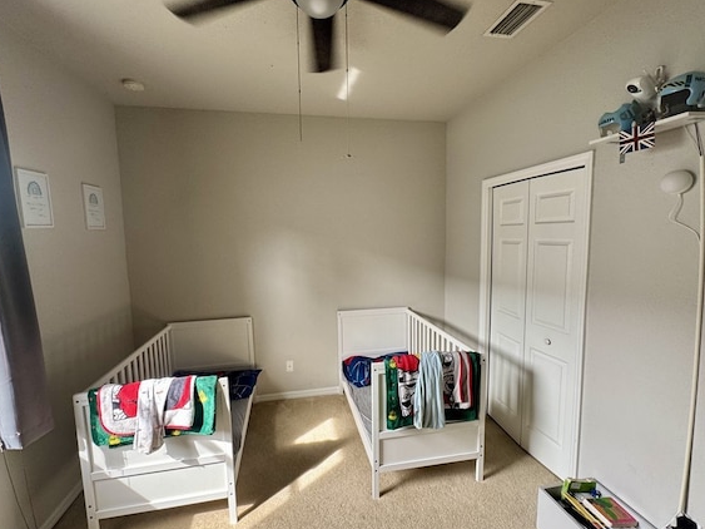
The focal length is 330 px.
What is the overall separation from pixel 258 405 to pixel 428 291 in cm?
195

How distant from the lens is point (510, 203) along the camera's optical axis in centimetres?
239

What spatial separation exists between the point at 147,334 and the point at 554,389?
10.3 ft

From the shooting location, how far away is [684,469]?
137 centimetres

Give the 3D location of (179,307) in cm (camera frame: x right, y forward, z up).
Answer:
(-152, 284, -38)

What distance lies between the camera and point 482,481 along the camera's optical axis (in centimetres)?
205

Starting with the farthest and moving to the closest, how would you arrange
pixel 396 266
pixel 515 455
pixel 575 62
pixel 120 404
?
pixel 396 266, pixel 515 455, pixel 575 62, pixel 120 404

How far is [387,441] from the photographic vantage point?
74.9 inches

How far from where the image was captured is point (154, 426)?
4.93ft

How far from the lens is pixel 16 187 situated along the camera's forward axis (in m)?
1.59

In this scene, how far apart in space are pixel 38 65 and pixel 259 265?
72.8 inches

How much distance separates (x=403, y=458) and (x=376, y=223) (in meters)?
1.94

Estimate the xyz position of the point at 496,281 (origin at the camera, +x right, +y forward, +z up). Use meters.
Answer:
(1.12, 2.58, -0.13)

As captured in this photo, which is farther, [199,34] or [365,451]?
[365,451]

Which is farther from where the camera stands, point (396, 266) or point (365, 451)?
point (396, 266)

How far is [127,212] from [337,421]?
246 cm

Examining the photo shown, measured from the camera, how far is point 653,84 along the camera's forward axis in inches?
55.0

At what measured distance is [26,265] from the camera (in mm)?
1449

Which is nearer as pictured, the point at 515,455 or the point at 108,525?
the point at 108,525

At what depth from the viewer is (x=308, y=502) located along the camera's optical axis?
6.21 ft

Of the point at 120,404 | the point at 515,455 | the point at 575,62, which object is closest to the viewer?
the point at 120,404

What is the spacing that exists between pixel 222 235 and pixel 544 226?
8.12 ft

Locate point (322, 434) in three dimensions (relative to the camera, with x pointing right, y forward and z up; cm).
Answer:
(-24, 255, -132)
